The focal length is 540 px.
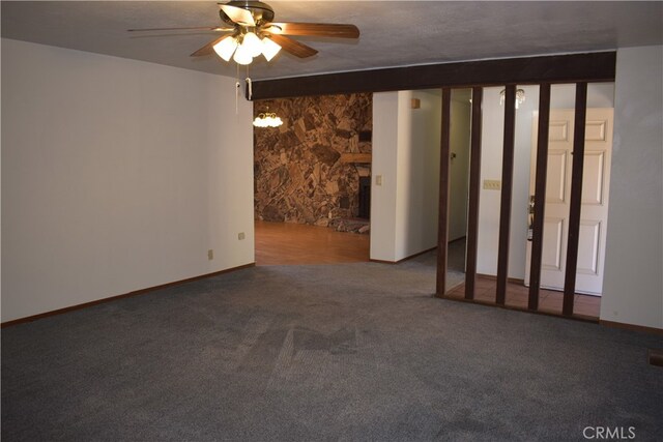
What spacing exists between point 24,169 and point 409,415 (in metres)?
3.51

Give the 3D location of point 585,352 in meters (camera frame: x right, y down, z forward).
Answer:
(1.83, 0.95, 3.85)

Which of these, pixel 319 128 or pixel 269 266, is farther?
pixel 319 128

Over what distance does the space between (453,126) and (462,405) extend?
224 inches

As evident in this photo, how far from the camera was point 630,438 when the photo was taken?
8.94 feet

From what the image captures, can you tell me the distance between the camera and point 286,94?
5.93 meters

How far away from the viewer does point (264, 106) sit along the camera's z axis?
33.9 ft

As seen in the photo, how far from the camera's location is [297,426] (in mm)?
2801

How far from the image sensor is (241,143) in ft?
21.0

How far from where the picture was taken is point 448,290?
18.2 ft

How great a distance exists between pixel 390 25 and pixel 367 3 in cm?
51

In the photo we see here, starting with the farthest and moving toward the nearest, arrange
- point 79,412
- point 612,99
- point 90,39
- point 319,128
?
1. point 319,128
2. point 612,99
3. point 90,39
4. point 79,412

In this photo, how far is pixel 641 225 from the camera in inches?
166

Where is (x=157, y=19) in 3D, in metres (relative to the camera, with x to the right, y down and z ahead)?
(-1.13, -1.32, 3.50)

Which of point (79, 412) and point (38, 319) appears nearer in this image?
point (79, 412)

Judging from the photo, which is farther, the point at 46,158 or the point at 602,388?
the point at 46,158

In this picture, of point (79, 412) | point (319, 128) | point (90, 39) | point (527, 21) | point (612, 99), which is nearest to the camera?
point (79, 412)

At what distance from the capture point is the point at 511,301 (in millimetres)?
5160

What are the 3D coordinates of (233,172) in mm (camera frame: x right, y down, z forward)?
(-1155, -574, 6316)

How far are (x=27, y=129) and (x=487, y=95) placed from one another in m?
4.54

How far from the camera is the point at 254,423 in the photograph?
283 centimetres

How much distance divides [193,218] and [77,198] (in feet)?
4.49

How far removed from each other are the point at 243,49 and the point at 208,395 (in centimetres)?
199
